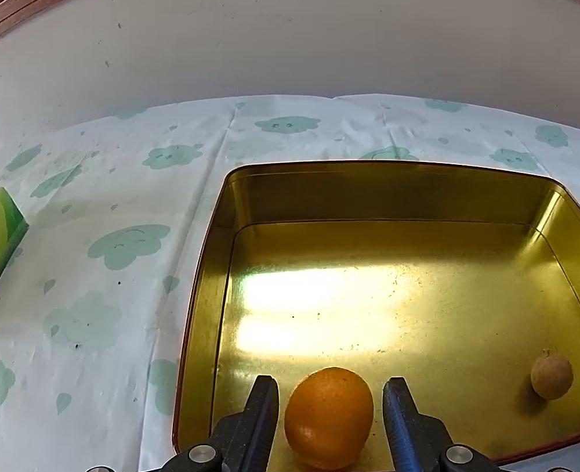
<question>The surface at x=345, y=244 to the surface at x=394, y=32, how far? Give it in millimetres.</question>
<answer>418 millimetres</answer>
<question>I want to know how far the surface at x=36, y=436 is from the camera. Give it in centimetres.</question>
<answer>14.3 centimetres</answer>
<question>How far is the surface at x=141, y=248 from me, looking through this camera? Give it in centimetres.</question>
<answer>24.6 centimetres</answer>
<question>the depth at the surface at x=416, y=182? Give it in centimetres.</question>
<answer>22.6 centimetres</answer>
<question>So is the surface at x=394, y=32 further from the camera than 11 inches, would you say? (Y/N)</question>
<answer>Y</answer>
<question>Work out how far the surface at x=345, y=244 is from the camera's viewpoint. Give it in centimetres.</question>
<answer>23.3 centimetres</answer>
